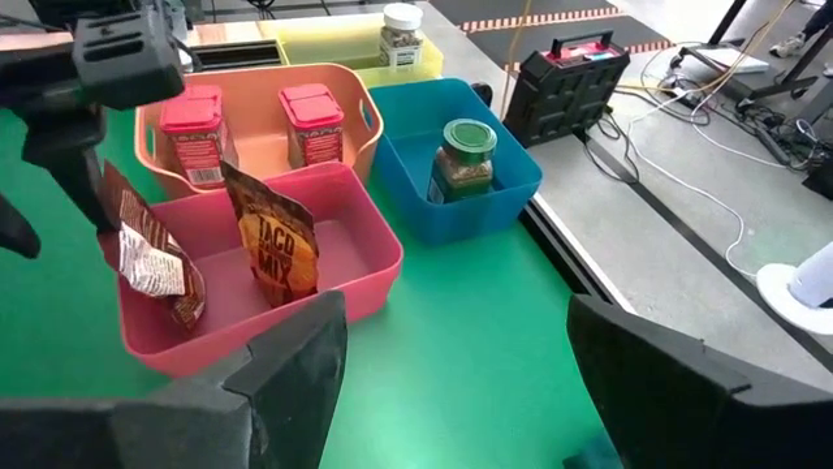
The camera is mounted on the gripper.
Tell me the coordinates of the green-topped jar in the camera's frame of reference, where the axes are x right, y up, z backward, in centimetres.
Answer: (3.4, 5.5, -35.6)
